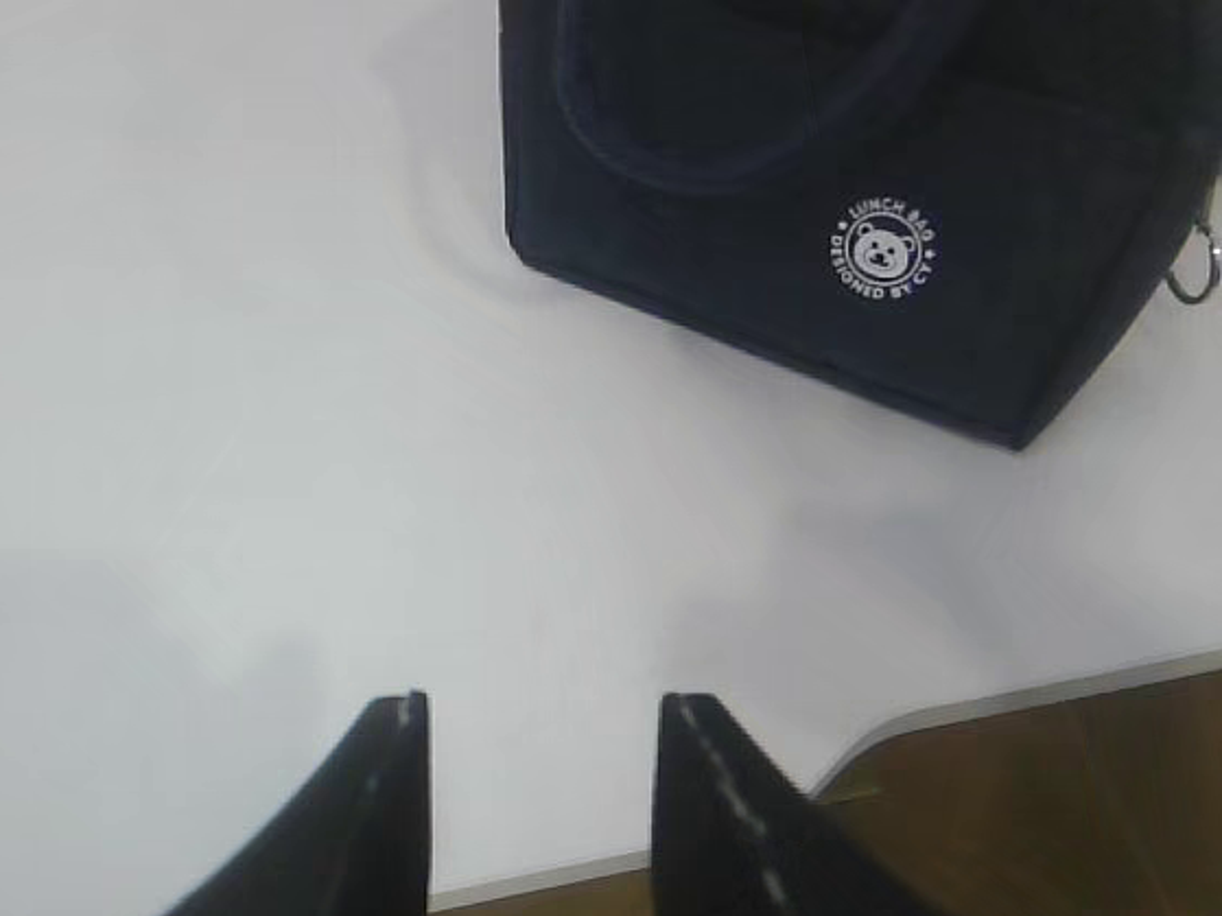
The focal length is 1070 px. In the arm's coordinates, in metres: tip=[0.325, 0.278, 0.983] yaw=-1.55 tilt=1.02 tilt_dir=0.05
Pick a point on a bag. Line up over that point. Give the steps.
Bag: at (923, 202)
Going straight down, the gripper lands: below the picture
Error right in the picture ≈ 0.113 m
Error up in the picture ≈ 0.228 m
Picture right, in the arm's axes = (cos(yaw), sin(yaw)) = (cos(-1.55), sin(-1.55)) = (0.021, -1.000)
Picture up, in the arm's axes = (-sin(yaw), cos(yaw)) = (1.000, 0.021)
Move = error right × picture right + error up × picture up = 0.113 × (0.021, -1.000) + 0.228 × (1.000, 0.021) = (0.230, -0.108) m
New position = tip + move = (0.325, 0.278) + (0.230, -0.108) = (0.555, 0.170) m
Length of the move = √(0.230² + (-0.108)²) = 0.254 m
Lined up before moving (within 0.02 m)? 0.254 ≥ 0.02, so no
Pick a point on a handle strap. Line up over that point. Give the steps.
Handle strap: at (879, 88)
Going straight down, the gripper lands: below the picture
Error right in the picture ≈ 0.095 m
Error up in the picture ≈ 0.238 m
Picture right, in the arm's axes = (cos(yaw), sin(yaw)) = (cos(-1.55), sin(-1.55)) = (0.021, -1.000)
Picture up, in the arm's axes = (-sin(yaw), cos(yaw)) = (1.000, 0.021)
Move = error right × picture right + error up × picture up = 0.095 × (0.021, -1.000) + 0.238 × (1.000, 0.021) = (0.240, -0.090) m
New position = tip + move = (0.325, 0.278) + (0.240, -0.090) = (0.565, 0.188) m
Length of the move = √(0.240² + (-0.090)²) = 0.256 m
Lined up before moving (within 0.02 m)? 0.256 ≥ 0.02, so no
